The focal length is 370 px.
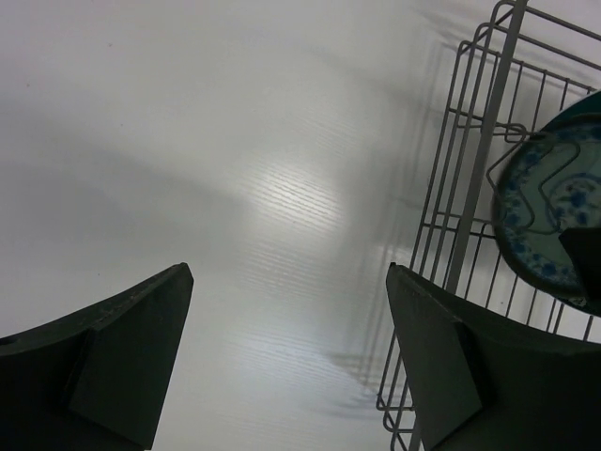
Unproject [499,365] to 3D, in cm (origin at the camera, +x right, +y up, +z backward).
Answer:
(3.5, -2.5, -6.6)

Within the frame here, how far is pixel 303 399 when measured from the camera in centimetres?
36.5

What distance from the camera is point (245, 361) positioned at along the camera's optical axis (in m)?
0.343

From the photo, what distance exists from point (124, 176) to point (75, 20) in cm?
11.7

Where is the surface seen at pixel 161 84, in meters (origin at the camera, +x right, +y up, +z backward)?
(-0.113, 0.113, -0.290)

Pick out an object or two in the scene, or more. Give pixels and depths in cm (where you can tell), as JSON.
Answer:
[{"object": "rack", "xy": [470, 188]}, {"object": "white table", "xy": [234, 169], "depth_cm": 31.5}, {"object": "teal-blue plate", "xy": [549, 210], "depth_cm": 34.2}]

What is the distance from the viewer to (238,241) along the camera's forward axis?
1.066 ft

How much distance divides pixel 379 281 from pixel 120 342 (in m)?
0.303

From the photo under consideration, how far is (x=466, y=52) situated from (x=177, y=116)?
0.924 feet

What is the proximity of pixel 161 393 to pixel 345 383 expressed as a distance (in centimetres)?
29.2

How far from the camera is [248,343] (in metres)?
0.341

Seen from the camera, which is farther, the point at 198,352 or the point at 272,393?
the point at 272,393

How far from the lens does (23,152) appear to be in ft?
0.896

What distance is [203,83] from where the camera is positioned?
11.74 inches

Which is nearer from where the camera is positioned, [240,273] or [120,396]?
[120,396]

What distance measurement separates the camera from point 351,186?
1.134ft

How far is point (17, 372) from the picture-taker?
5.9 centimetres

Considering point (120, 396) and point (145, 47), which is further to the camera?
point (145, 47)
